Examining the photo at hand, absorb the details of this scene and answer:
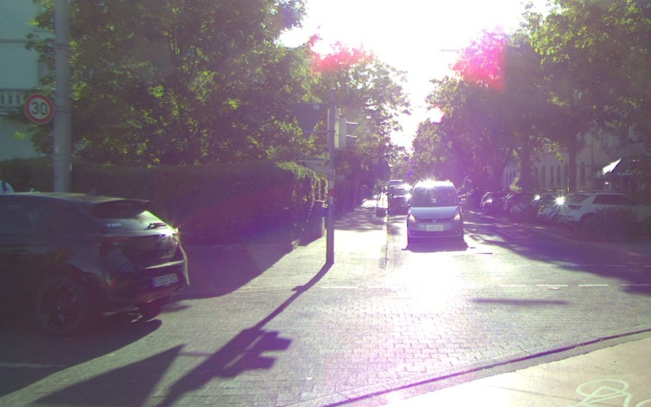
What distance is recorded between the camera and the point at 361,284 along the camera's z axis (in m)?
9.44

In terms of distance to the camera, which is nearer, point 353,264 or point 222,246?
point 353,264

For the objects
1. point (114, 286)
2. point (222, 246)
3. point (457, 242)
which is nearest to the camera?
point (114, 286)

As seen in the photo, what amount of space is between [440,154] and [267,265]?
59711mm

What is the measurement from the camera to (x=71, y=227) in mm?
6501

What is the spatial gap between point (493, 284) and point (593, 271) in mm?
2595

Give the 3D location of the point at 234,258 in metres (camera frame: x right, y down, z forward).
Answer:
(-1.83, 1.08, 12.32)

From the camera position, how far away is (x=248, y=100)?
18.4 metres

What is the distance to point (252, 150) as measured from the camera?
18.1 metres

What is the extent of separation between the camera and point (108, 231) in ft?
20.8

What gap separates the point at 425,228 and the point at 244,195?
5.95 m

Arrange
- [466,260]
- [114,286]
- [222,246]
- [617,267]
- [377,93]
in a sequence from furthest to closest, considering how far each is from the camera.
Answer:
1. [377,93]
2. [222,246]
3. [466,260]
4. [617,267]
5. [114,286]

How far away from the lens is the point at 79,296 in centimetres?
636

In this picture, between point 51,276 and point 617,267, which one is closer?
point 51,276

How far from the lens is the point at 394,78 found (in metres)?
51.2

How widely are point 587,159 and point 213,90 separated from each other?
127 ft

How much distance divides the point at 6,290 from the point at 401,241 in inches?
487

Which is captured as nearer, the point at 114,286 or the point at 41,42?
the point at 114,286

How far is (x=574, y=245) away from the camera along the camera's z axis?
599 inches

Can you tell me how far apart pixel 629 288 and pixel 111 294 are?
7.13m

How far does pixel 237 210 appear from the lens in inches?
531

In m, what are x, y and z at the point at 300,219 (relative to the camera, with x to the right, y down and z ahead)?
(-0.60, 0.41, 15.51)

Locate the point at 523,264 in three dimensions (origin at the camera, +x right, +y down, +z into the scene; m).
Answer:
(4.03, 1.20, 11.38)
